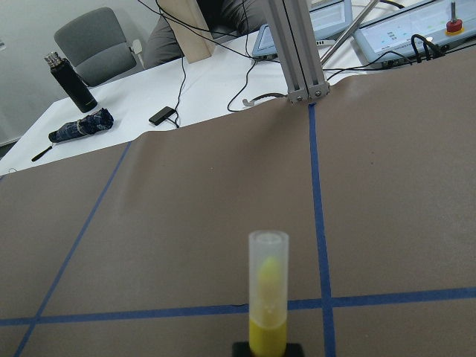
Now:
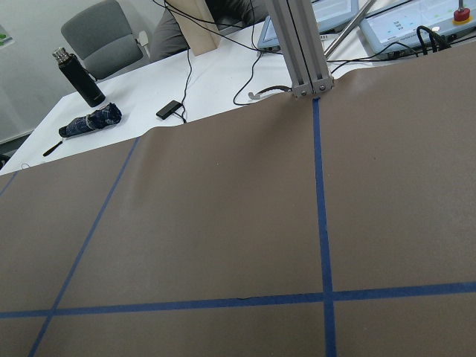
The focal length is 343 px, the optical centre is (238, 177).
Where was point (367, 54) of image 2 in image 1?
[361, 63]
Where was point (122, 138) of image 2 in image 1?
[113, 143]
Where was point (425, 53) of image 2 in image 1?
[419, 62]
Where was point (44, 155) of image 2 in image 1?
[32, 160]
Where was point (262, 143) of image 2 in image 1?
[258, 148]
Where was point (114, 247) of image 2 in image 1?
[103, 252]
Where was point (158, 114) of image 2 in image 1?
[150, 119]
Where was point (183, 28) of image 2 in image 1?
[178, 35]
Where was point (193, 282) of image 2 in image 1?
[186, 289]
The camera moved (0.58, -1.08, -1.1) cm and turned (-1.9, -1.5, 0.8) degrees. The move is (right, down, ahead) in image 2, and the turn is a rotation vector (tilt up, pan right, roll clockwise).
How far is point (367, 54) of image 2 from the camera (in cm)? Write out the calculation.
Same point in image 1: (361, 63)
Lens distortion: small
Corrected for the turn = (361, 63) rotated by (1.9, 1.5, -0.8) degrees = (371, 47)
Parallax in y = 47 − 54 = -7 px, too small to triangulate
Estimated depth ≈ 74.8 cm
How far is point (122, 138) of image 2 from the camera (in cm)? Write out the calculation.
Same point in image 1: (113, 143)
Lens distortion: small
Corrected for the turn = (113, 143) rotated by (1.9, 1.5, -0.8) degrees = (122, 134)
Parallax in y = 134 − 138 = -4 px, too small to triangulate
Estimated depth ≈ 96.3 cm
